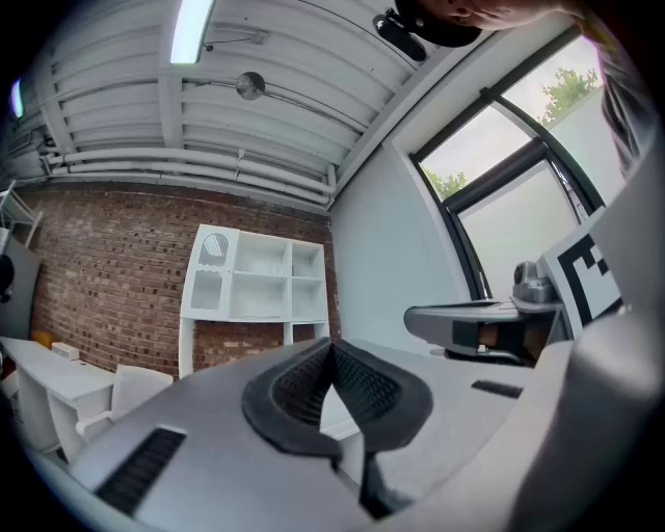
Along the viewing direction, how far away is the surface at (188, 262)?
3.3 feet
Depth to the surface at (380, 310), please.
3.7 feet
Using depth, how far is the surface at (268, 260) from the surface at (390, 211)?
3.6 feet
